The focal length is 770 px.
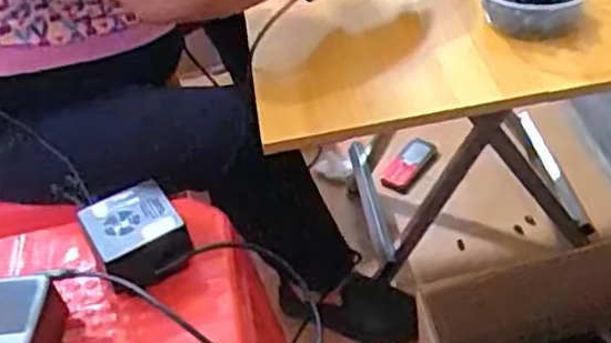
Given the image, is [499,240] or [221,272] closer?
[221,272]

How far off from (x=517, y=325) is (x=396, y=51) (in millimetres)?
446

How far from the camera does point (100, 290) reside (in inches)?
27.87

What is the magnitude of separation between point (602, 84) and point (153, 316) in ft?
1.653

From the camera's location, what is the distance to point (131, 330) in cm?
68.1

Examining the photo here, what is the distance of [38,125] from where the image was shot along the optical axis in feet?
3.224

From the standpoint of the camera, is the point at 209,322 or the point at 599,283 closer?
the point at 209,322

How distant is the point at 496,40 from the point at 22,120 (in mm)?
588

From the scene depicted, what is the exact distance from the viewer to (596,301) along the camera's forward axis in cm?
108.7

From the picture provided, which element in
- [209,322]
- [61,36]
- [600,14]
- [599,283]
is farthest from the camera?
[599,283]

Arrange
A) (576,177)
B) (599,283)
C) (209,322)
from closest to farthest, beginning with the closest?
(209,322), (599,283), (576,177)

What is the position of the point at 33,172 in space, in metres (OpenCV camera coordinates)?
(-0.348, 0.000, 1.028)

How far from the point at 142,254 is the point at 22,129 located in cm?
37.5

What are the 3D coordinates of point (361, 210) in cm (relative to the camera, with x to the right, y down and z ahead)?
(11.1, 7.5, 150.3)

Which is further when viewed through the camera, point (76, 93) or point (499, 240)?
point (499, 240)

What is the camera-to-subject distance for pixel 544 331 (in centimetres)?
110.8

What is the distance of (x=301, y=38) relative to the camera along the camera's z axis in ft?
3.102

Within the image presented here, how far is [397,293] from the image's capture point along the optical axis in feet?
3.997

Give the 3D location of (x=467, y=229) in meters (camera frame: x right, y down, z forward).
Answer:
(0.279, 0.099, 1.310)

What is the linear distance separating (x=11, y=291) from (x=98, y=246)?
7.6 cm

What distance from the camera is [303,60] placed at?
3.171ft

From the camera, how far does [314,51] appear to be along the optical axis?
97.0 cm

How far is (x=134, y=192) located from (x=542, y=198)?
0.598m
